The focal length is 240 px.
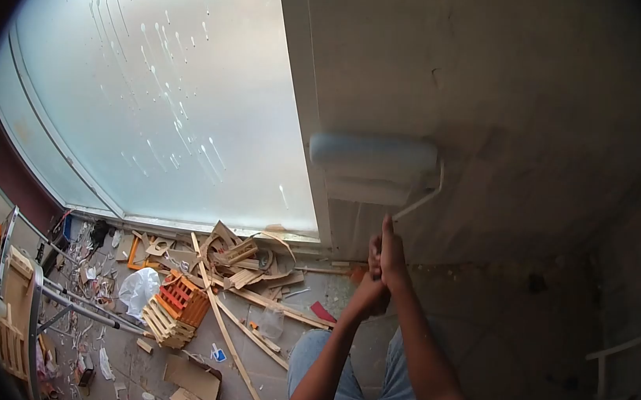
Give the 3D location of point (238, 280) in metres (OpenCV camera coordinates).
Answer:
(-0.327, 0.316, 0.878)

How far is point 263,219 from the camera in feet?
3.02

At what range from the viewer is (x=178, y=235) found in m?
1.01

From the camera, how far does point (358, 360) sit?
2.444 feet

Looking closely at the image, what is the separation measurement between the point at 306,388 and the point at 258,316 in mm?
575

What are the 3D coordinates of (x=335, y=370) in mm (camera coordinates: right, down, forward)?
(23, 305, 353)

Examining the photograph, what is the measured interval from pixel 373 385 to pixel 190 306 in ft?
2.48

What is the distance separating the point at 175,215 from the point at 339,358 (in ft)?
3.17

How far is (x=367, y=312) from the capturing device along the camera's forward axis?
410 mm

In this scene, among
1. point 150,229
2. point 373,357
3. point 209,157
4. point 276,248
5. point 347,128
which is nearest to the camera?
point 347,128

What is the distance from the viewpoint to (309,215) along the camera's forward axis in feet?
2.64

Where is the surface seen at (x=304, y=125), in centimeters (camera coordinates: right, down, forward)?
(-3.2, -14.7, 46.1)

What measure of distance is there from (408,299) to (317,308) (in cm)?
56.9

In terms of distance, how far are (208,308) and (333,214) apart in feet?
2.21

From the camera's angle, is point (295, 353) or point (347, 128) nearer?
point (347, 128)

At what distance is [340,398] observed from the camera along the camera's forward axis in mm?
408

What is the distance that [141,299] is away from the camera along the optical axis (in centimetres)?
82.4

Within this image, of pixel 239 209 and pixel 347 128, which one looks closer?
pixel 347 128

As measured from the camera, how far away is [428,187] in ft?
1.75

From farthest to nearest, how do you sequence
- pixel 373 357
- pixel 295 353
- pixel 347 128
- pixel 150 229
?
pixel 150 229, pixel 373 357, pixel 295 353, pixel 347 128

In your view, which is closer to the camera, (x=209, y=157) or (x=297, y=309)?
(x=209, y=157)

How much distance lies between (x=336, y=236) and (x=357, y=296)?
38.3 centimetres

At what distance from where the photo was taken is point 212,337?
792 mm
